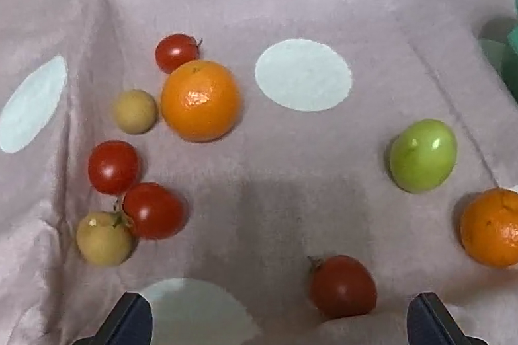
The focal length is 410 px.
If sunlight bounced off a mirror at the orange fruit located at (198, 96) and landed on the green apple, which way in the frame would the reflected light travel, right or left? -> right
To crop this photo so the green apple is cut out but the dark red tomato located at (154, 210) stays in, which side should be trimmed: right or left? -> right
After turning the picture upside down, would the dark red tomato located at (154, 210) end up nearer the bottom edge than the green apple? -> no
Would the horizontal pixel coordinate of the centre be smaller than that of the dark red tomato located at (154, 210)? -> no
